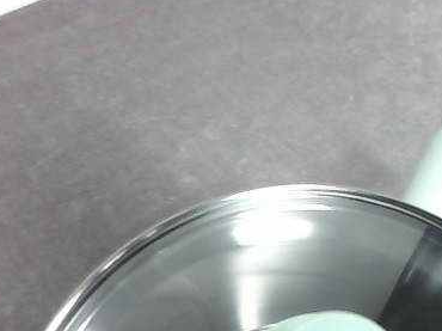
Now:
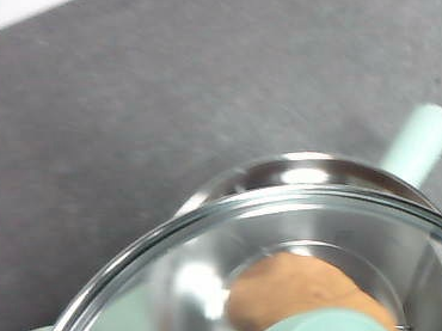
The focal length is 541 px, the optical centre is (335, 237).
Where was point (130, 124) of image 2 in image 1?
[61, 168]
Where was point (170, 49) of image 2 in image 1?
[118, 71]
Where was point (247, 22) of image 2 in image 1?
[217, 36]
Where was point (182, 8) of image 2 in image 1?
[135, 23]
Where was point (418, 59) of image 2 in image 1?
[430, 72]
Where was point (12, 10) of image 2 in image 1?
out of view
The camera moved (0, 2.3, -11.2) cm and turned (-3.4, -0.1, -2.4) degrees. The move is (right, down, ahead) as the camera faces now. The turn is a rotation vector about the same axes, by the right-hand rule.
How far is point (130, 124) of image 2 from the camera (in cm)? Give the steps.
In image 1: (61, 168)
Lens distortion: small
With the camera's turn undone = (61, 168) rotated by (3.4, 0.1, 2.4) degrees = (63, 124)
Shift in x = 63 - 130 = -67 px
Pixels from centre = 63 - 335 = -272 px
Depth = (focal length × move right - pixels from centre × move ahead) / shift = (541 × 0 - (-272) × (-11.2)) / (-67) = (0 - 3046.4) / (-67) = -3046.4 / (-67) = 45.5 cm
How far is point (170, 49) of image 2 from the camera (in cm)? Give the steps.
In image 1: (118, 71)
Lens distortion: small
With the camera's turn undone = (118, 71) rotated by (3.4, 0.1, 2.4) degrees = (123, 26)
Shift in x = 123 - 170 = -47 px
Pixels from centre = 123 - 335 = -212 px
Depth = (focal length × move right - pixels from centre × move ahead) / shift = (541 × 0 - (-212) × (-11.2)) / (-47) = (0 - 2374.4) / (-47) = -2374.4 / (-47) = 50.5 cm
